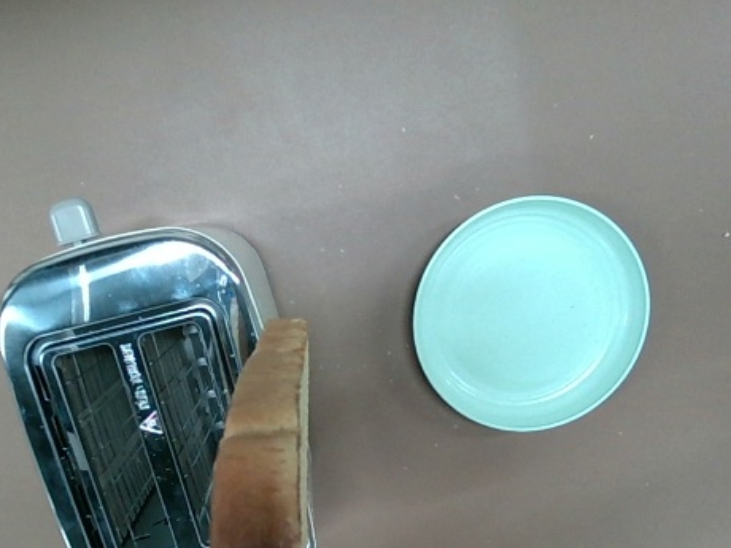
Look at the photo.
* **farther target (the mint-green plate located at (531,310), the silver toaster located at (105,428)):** mint-green plate
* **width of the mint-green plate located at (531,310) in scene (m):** 0.20
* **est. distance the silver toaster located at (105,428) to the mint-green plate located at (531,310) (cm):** 36
